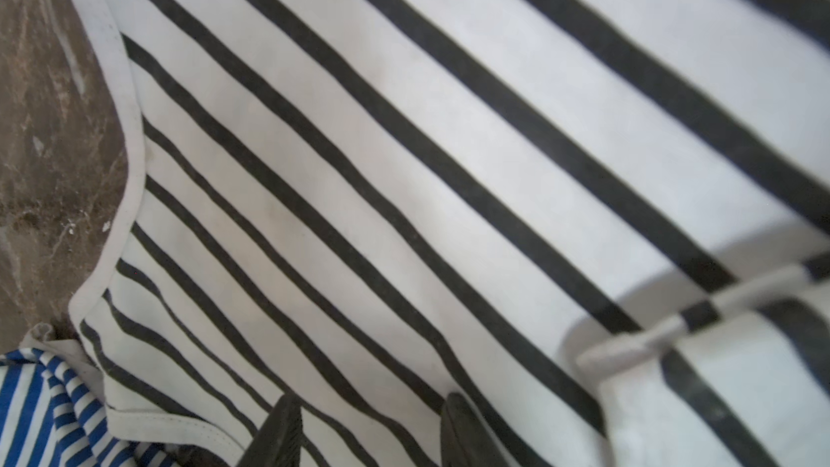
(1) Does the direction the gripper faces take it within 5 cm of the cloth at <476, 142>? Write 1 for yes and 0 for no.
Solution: 0
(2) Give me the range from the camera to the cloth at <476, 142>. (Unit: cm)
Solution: 7.3 cm
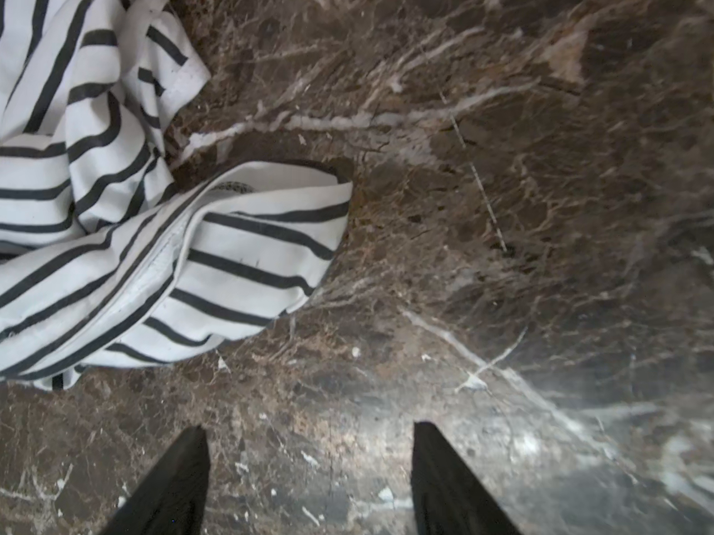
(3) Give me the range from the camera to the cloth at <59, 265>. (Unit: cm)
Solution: 17.4 cm
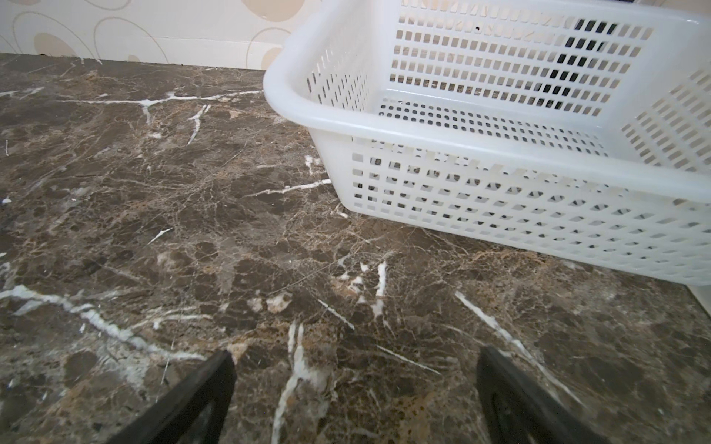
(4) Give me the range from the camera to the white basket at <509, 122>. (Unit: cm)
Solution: 30.2 cm
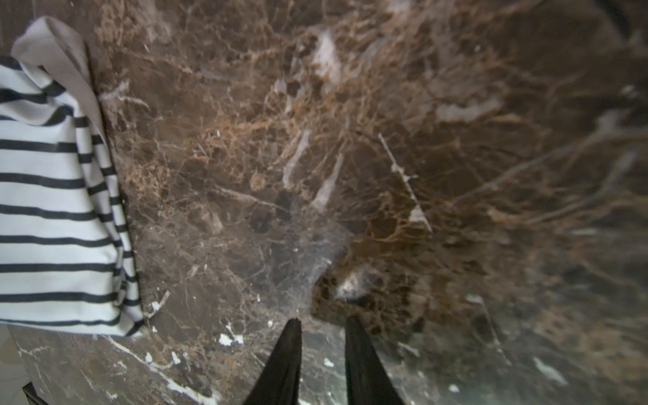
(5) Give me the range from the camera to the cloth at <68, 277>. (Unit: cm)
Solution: 15.2 cm
